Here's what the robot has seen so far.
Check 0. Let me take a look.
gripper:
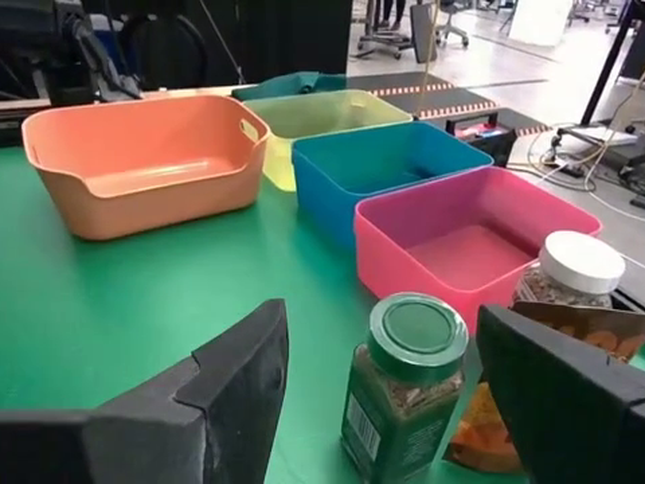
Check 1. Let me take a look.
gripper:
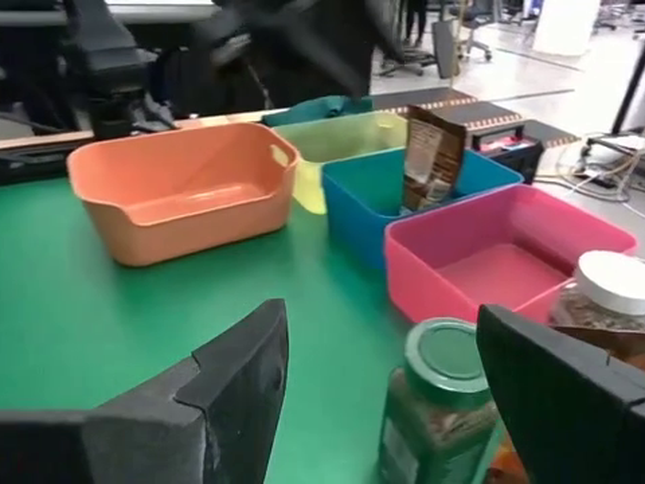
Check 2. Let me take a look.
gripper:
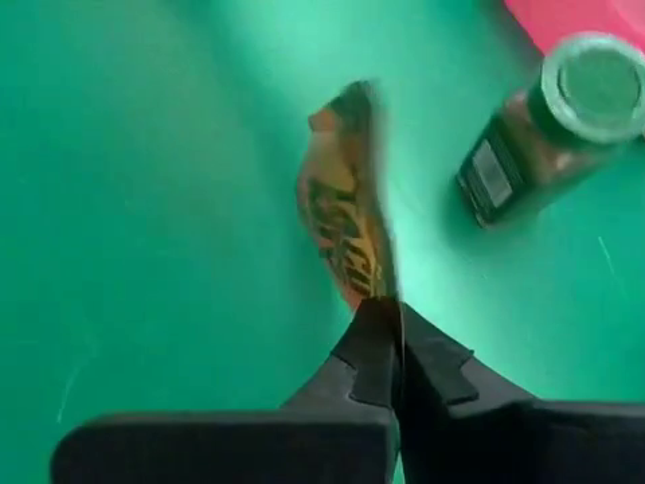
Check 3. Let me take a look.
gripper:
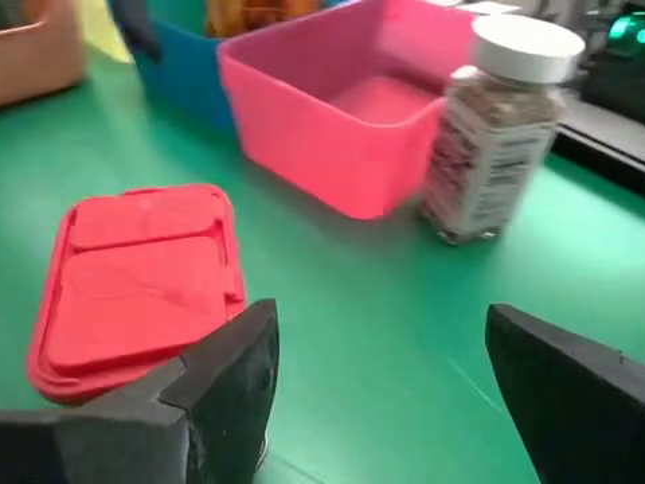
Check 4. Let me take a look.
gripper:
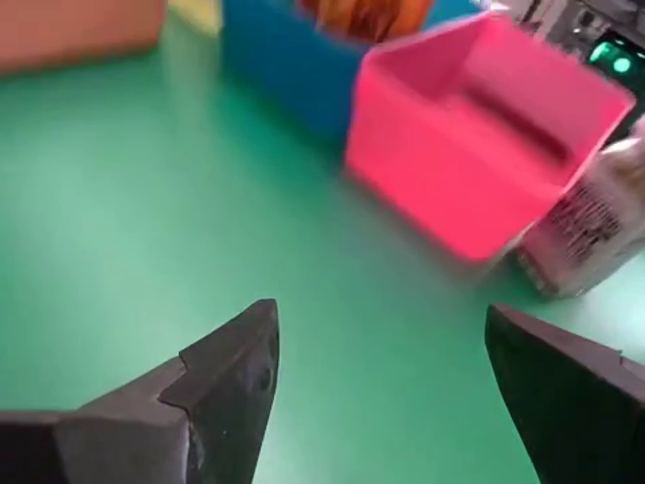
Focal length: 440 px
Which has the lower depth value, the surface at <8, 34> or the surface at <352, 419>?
surface at <352, 419>
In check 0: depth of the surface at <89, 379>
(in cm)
28.7
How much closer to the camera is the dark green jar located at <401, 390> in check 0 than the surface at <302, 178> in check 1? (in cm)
30.1
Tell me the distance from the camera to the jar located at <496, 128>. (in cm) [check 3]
18.8
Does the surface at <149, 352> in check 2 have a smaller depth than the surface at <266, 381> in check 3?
No.
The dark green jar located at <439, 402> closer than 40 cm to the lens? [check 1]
Yes.
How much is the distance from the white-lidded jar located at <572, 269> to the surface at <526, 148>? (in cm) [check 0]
304.1
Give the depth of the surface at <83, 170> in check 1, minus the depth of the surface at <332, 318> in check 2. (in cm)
19.7
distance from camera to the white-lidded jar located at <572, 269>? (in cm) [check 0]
23.6
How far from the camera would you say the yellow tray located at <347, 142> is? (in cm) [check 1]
60.8
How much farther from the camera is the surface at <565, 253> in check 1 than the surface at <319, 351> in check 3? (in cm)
21.6
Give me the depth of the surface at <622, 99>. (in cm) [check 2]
15.4
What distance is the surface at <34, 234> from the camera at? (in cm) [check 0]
40.7
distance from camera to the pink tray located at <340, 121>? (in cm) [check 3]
20.7
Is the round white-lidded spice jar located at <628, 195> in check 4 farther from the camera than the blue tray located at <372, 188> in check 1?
No.
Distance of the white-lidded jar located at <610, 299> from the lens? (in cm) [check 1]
23.1
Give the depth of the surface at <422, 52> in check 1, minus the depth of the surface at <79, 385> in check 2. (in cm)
464.6
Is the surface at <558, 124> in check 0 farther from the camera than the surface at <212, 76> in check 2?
Yes.
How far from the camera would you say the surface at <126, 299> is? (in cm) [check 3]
10.1
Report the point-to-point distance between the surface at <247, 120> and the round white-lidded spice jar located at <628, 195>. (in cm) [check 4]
21.2
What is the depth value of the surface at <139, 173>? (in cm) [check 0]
50.3
